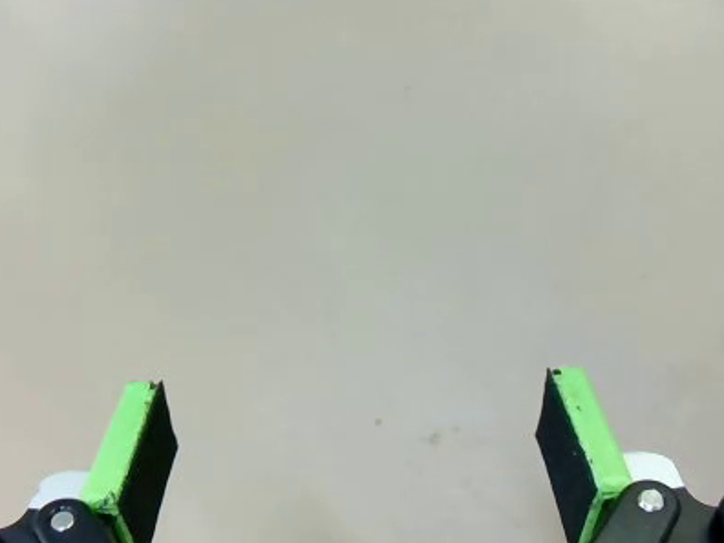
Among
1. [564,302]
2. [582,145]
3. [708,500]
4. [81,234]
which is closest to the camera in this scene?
[708,500]

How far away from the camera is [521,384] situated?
0.956 ft

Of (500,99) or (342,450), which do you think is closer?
(342,450)

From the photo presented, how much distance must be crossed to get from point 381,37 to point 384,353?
19.8cm

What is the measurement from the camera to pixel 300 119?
1.228 feet

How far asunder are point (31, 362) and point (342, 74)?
9.76 inches

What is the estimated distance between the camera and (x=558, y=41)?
36.5 centimetres

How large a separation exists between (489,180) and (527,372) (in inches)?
4.02

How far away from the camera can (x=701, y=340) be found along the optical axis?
11.11 inches

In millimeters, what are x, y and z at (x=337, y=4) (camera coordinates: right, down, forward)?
(-15, -173, 409)

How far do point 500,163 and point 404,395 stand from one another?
5.11 inches

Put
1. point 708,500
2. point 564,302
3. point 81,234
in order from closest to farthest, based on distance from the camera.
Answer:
point 708,500 → point 564,302 → point 81,234

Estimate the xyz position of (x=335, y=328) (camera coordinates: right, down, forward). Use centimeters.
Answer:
(-1.3, 2.7, 31.9)

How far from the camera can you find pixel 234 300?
335 millimetres

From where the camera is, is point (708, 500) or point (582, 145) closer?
point (708, 500)

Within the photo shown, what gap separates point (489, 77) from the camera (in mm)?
363

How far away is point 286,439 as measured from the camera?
0.301 m

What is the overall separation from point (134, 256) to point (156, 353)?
0.061 m

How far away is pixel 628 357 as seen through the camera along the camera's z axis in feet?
0.942

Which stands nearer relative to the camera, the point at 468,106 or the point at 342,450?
the point at 342,450

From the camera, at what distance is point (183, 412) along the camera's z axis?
0.315 meters

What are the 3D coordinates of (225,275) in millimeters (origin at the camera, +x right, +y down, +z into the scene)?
(-71, 2, 342)

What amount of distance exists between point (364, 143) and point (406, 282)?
8.6cm
